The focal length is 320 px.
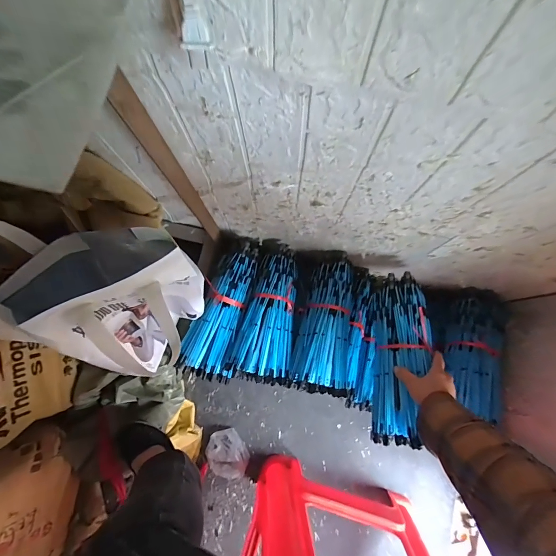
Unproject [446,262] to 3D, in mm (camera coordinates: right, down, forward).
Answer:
(349, -32, 667)

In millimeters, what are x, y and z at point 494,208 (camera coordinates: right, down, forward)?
(283, -91, 422)

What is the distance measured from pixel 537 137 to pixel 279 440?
0.813 metres

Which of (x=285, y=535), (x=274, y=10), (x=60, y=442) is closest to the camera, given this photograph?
(x=274, y=10)

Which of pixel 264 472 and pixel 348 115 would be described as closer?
pixel 348 115

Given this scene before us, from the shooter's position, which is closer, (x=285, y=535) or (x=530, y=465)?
(x=530, y=465)

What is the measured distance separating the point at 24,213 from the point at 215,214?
34.8 cm

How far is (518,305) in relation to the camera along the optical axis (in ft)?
2.421

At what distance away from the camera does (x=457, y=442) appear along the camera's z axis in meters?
0.399

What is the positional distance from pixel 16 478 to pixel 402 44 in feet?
2.979

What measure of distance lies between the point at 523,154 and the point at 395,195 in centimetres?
15.5

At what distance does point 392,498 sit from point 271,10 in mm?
972

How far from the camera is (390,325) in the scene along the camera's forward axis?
62.4cm

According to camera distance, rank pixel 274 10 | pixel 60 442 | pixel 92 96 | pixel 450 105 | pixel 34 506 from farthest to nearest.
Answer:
1. pixel 60 442
2. pixel 34 506
3. pixel 450 105
4. pixel 274 10
5. pixel 92 96

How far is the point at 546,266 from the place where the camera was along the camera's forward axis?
54.4 cm

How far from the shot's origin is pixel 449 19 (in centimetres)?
21.5

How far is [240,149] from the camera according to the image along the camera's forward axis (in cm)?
43.8

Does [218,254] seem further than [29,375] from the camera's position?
Yes

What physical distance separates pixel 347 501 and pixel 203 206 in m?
0.714

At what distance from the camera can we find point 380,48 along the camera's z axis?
0.248 m

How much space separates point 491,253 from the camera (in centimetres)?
55.2

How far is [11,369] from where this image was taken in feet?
1.782

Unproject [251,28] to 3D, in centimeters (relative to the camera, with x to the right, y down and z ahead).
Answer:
(-2.2, -20.0, 25.8)
